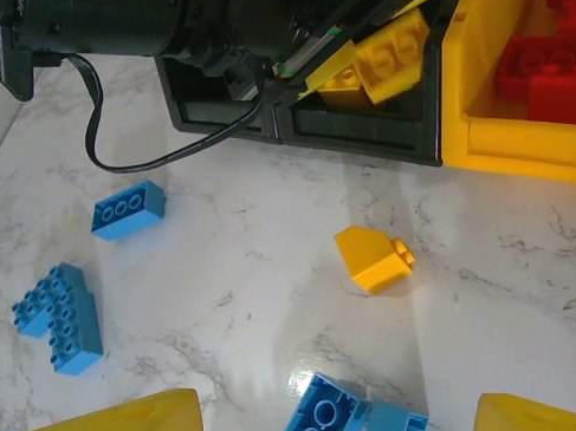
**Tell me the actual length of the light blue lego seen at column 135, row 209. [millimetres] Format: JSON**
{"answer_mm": 71}

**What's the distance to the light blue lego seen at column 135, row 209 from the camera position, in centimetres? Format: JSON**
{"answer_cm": 39.0}

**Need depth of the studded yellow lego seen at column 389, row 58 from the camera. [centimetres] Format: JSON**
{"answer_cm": 25.5}

